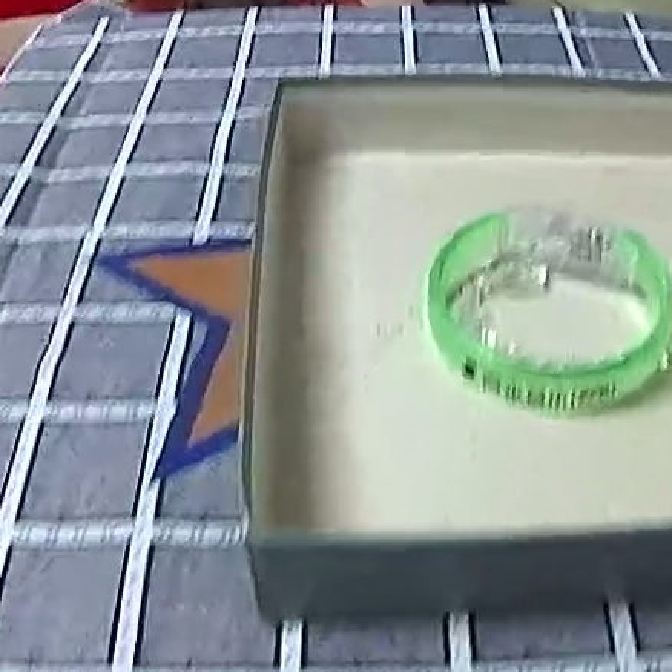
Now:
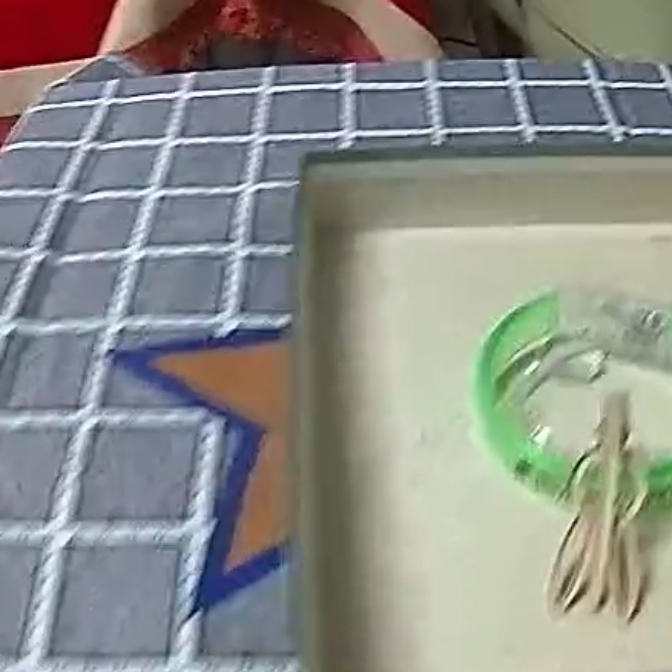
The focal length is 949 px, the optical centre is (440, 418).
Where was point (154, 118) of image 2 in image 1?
[142, 54]
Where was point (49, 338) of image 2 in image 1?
[36, 244]
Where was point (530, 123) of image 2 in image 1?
[497, 62]
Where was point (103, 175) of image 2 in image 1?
[92, 103]
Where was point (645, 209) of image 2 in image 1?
[601, 141]
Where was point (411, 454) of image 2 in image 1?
[366, 347]
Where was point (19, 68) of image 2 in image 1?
[14, 19]
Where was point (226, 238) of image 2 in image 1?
[205, 159]
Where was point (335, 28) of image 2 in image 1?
out of view
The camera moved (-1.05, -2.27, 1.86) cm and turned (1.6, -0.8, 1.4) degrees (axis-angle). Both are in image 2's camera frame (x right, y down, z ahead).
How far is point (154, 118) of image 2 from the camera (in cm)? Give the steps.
Match in image 1: (142, 54)
Lens distortion: too large to triangulate
Depth by eye ≈ 40.4 cm
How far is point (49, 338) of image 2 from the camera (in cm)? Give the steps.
Match in image 1: (36, 244)
Lens distortion: too large to triangulate
Depth by eye ≈ 29.5 cm
